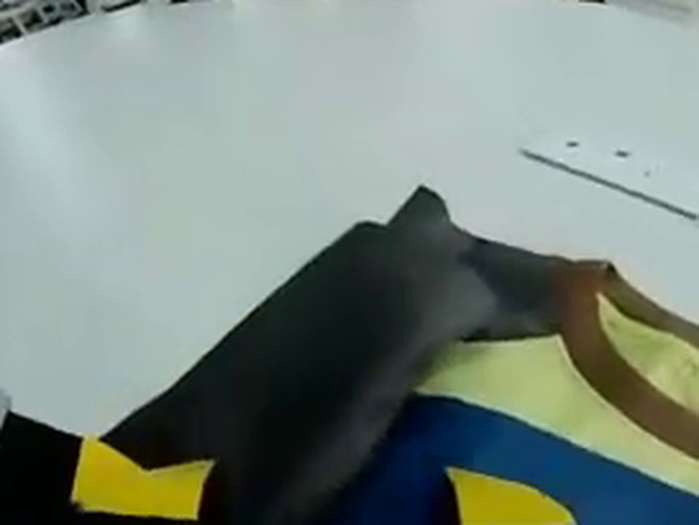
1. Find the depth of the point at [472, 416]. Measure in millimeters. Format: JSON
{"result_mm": 168}
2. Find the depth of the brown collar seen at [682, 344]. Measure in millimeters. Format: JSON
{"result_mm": 182}
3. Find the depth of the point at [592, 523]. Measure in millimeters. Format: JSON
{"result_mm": 131}
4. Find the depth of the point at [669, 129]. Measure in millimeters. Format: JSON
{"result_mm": 341}
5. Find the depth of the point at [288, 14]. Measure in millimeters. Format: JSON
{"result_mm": 808}
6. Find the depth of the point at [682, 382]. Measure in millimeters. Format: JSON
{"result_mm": 168}
